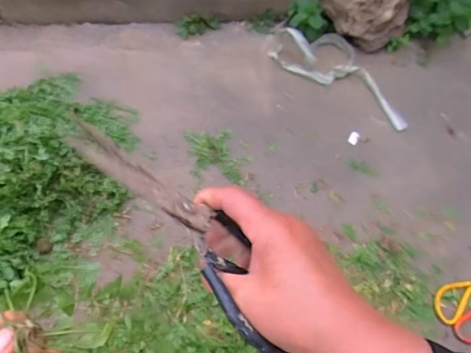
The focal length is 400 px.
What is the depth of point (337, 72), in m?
0.929
